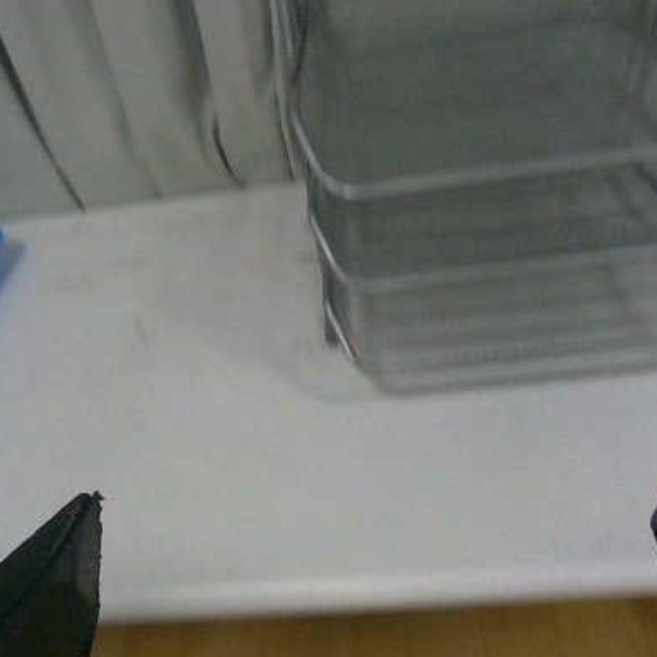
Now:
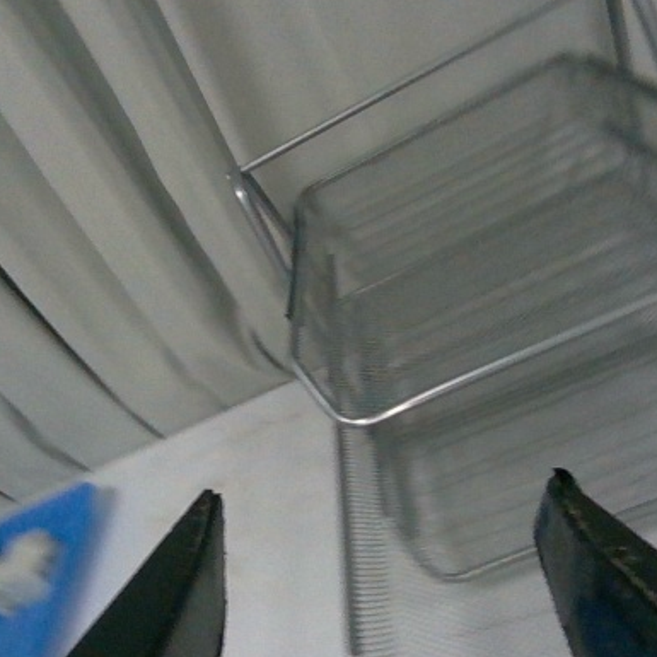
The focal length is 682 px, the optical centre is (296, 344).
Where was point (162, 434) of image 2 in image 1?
[85, 205]
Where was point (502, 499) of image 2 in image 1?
[427, 331]
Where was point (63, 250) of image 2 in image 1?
out of view
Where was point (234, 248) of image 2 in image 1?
[229, 20]
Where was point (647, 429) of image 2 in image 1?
[575, 303]
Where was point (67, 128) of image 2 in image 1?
out of view
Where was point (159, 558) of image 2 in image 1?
on the gripper
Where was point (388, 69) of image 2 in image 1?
out of view
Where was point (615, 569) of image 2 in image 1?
on the gripper
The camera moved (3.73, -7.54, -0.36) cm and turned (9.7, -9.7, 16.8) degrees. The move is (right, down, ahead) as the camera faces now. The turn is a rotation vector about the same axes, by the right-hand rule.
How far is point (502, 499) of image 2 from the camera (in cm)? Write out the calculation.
Same point in image 1: (427, 331)
Lens distortion: small
Corrected for the turn = (427, 331) rotated by (-9.7, 9.7, -16.8) degrees = (559, 391)
Parallax in y = 391 - 499 = -108 px
Pixels from centre = 391 - 344 = 47 px
Depth = (focal length * move down - pixels from centre * move ahead) / parallax = (682 * (-7.54) - 47 * (-0.36)) / (-108) = (-5142.28 - (-16.92)) / (-108) = -5125.36 / (-108) = 47.5 cm
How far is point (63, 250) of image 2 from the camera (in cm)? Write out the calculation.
Same point in image 1: out of view, so can't triangulate
Estimated depth ≈ 65.8 cm
